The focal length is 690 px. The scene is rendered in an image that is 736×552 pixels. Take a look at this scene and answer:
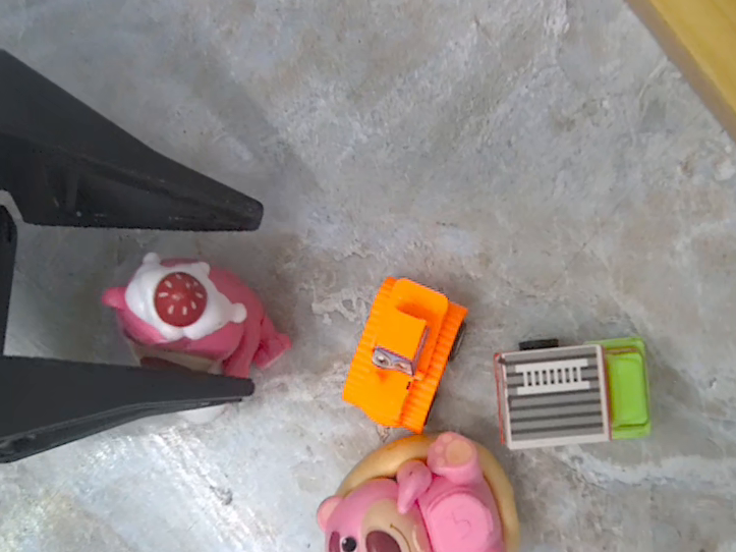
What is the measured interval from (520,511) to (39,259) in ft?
0.630

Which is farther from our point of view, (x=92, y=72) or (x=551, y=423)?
(x=92, y=72)

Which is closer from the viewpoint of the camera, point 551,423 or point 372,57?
point 551,423

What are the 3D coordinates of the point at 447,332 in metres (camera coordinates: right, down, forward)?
(0.025, 0.018, 0.214)

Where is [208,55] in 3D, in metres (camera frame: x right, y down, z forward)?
(-0.056, -0.072, 0.259)

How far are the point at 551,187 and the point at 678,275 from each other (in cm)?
5.0

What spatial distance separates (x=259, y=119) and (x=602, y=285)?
0.131 meters

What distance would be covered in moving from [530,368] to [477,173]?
0.074 meters

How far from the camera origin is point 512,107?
0.237m

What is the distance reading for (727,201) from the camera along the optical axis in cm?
22.0

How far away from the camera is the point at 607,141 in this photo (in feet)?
0.755

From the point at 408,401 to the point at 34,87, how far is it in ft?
0.423

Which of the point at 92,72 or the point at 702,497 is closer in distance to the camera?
the point at 702,497

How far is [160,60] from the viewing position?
262 millimetres

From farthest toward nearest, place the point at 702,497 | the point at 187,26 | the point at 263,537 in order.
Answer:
the point at 187,26, the point at 263,537, the point at 702,497

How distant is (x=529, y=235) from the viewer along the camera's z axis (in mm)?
231

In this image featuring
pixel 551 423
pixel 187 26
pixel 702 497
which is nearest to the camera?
pixel 551 423

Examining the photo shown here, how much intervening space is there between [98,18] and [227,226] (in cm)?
10.4

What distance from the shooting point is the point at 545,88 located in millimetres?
236

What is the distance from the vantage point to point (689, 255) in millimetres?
220

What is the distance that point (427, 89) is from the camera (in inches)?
9.58

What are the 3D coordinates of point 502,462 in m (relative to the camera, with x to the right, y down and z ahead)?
(0.045, 0.060, 0.223)

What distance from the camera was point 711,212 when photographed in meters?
0.221
